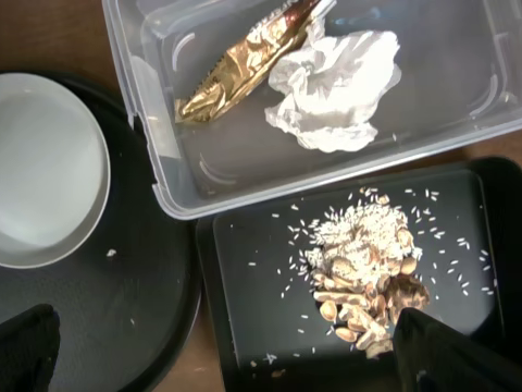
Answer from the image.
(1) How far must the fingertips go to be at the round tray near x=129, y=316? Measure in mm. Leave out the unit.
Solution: 288
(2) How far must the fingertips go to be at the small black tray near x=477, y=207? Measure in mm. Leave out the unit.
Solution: 321
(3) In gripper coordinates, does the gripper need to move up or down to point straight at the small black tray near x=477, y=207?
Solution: down
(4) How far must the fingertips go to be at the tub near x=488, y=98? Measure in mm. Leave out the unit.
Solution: 343
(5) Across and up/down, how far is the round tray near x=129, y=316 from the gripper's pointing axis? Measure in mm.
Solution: 96 to the left and 186 down
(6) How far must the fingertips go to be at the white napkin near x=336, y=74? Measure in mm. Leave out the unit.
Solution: 237
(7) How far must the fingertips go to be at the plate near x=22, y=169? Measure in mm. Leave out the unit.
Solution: 338
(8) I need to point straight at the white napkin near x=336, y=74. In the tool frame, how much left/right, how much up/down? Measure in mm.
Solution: 86 to the right and 43 up
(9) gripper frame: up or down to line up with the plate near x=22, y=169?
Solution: down
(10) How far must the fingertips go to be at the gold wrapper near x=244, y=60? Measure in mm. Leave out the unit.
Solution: 263
